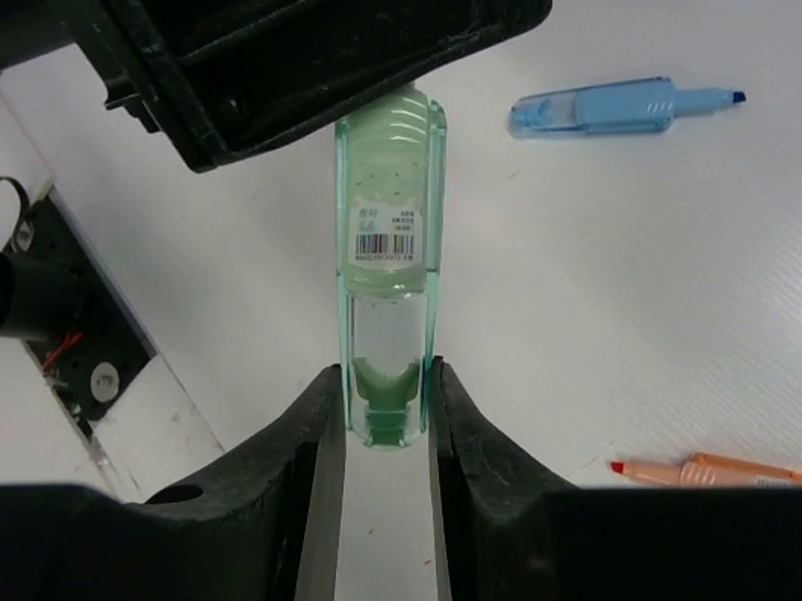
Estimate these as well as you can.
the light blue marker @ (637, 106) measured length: 11.5 cm.
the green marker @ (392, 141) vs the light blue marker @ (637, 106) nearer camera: The green marker.
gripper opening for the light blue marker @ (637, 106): 2.5 cm.
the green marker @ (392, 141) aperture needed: 2.4 cm.
